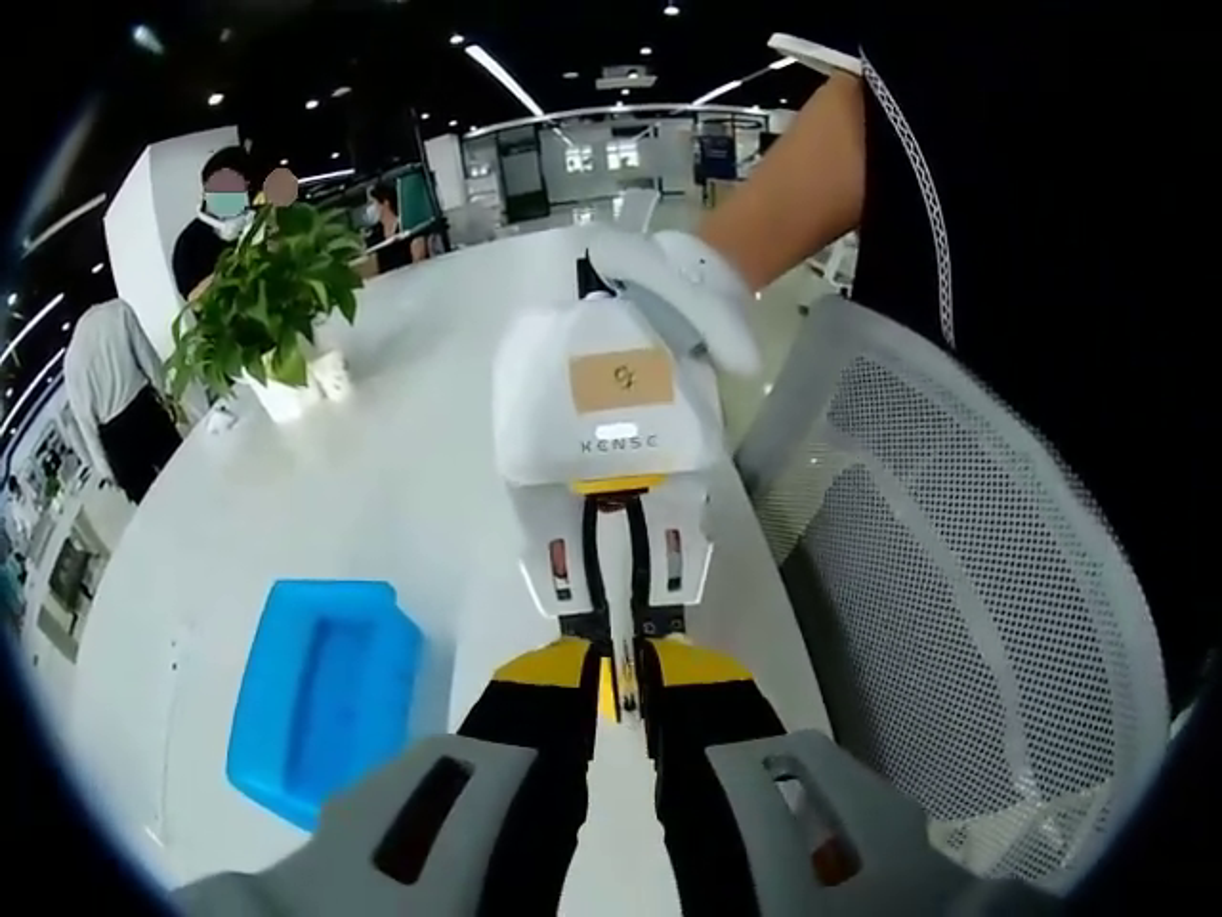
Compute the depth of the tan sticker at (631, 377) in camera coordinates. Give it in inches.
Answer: 4.6 in.
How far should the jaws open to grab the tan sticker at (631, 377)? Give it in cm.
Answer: 1.6 cm.
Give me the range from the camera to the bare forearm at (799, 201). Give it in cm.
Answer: 20.6 cm.
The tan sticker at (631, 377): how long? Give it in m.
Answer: 0.029 m.
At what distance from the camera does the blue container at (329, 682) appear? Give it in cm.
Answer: 19.8 cm.
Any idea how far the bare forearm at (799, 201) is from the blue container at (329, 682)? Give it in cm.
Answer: 46.0 cm.
